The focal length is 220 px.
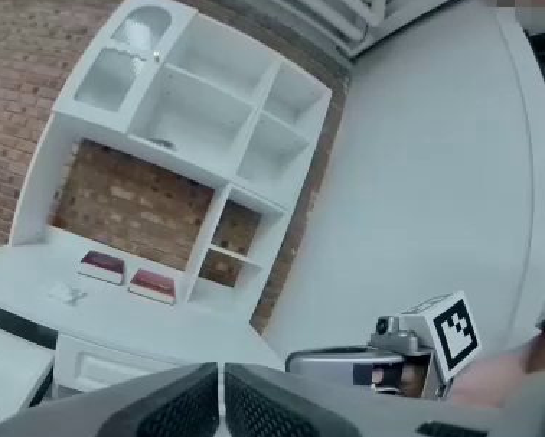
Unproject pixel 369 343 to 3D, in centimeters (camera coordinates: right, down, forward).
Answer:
(12.4, 14.4, 23.5)

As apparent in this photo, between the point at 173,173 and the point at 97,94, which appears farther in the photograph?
the point at 173,173

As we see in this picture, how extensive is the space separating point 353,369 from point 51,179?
109.2 centimetres

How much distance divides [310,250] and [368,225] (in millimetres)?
363

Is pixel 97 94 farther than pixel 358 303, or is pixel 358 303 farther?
pixel 358 303

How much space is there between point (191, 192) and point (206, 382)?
103.7 centimetres

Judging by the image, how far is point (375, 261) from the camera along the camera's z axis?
3.031 ft

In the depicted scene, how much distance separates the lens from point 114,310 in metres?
0.44

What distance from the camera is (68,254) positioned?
2.079 ft

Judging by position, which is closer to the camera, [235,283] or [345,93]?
[235,283]

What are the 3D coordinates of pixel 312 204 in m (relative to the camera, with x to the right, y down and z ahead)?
(0.246, -0.091, 1.394)

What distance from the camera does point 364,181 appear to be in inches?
45.66

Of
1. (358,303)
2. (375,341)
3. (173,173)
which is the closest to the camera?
(375,341)

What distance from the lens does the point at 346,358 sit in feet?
0.57

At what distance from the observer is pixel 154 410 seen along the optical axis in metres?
0.05

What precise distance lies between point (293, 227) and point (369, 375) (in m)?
1.17

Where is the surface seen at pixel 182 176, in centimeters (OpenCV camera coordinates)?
(-42.9, -21.6, 100.6)

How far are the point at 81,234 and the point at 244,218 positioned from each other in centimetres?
82.9

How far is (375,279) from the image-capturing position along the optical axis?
2.908 feet

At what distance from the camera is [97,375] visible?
0.958 feet

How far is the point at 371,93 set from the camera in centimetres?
134.2

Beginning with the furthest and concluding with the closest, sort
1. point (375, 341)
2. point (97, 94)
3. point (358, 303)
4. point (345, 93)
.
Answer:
point (345, 93), point (358, 303), point (97, 94), point (375, 341)

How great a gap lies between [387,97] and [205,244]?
131.1cm
